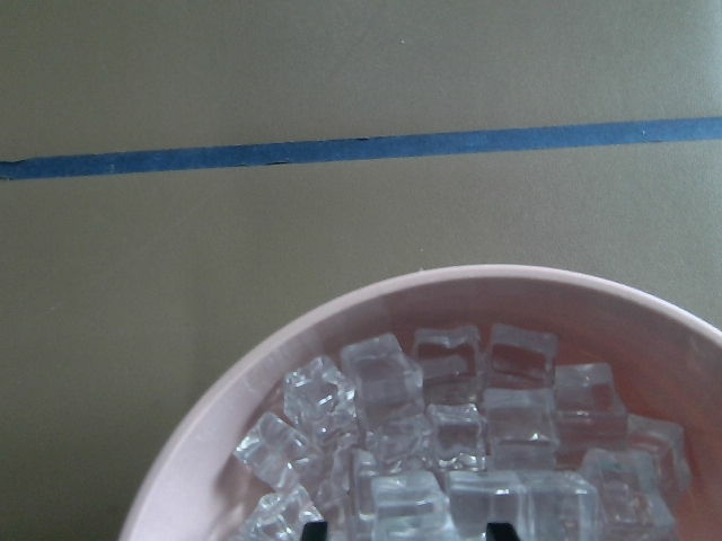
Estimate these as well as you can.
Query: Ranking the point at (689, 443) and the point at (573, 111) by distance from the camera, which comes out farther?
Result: The farther one is the point at (573, 111).
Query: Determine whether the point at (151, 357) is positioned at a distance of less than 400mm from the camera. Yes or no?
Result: Yes
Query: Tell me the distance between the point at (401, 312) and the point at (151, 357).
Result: About 131mm, straight-line.
